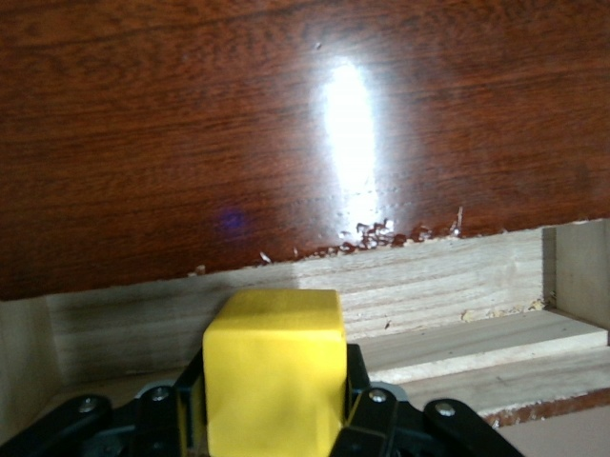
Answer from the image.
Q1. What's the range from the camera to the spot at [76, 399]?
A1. 11.0 centimetres

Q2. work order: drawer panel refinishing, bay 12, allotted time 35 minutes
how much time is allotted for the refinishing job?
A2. 35 minutes

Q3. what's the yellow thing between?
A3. the black gripper fingers

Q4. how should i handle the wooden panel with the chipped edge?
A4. carefully, avoid splinters on the rough edge

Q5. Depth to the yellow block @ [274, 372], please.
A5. 13.0 centimetres

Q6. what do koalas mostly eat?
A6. koalas mostly eat eucalyptus leaves.

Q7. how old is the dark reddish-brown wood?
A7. can't tell from the photo

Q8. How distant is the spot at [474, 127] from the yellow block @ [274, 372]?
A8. 10.9 centimetres

